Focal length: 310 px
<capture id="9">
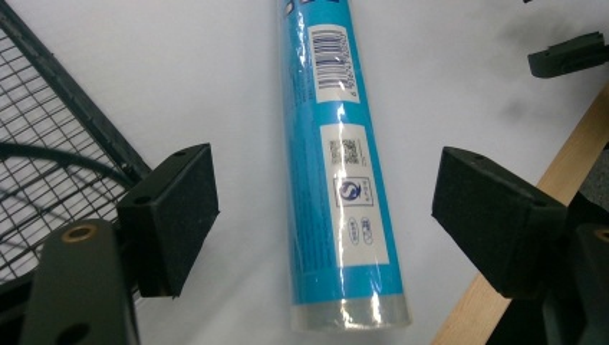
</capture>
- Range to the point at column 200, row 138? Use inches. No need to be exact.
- 9in
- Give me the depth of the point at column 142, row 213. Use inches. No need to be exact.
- 3in
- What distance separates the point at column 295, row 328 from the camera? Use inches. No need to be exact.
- 6in
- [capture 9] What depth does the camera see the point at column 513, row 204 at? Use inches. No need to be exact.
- 3in
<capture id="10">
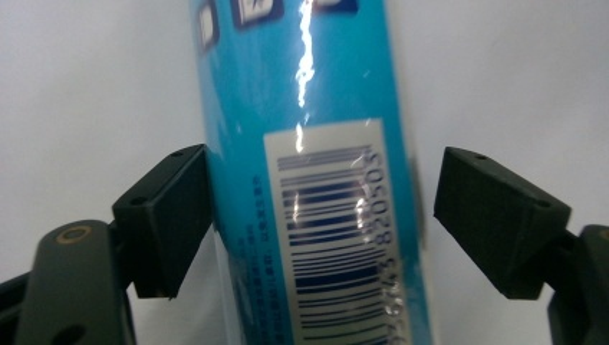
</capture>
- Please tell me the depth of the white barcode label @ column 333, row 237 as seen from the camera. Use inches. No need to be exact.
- 3in
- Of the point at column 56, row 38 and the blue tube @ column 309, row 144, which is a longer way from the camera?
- the point at column 56, row 38
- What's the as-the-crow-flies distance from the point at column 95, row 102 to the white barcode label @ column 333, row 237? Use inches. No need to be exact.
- 4in
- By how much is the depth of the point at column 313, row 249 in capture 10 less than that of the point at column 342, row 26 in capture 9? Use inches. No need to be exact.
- 5in
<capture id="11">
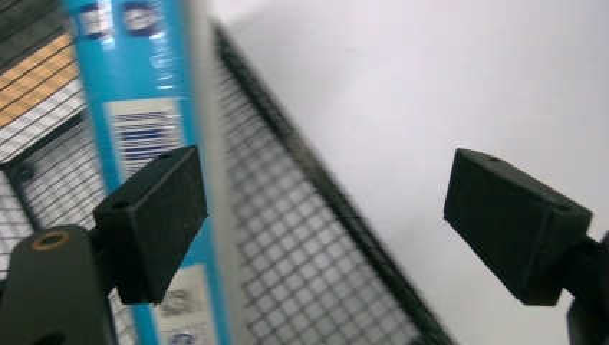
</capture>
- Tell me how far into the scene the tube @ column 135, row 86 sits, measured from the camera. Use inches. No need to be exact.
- 5in
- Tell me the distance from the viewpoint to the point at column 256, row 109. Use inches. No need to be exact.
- 10in
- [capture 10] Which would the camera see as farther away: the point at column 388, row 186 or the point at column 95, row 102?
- the point at column 95, row 102
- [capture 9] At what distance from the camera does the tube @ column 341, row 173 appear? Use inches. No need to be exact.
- 6in
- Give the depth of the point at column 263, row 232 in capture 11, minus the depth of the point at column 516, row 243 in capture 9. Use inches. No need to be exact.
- 7in
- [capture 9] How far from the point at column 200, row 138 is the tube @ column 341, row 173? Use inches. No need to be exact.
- 5in
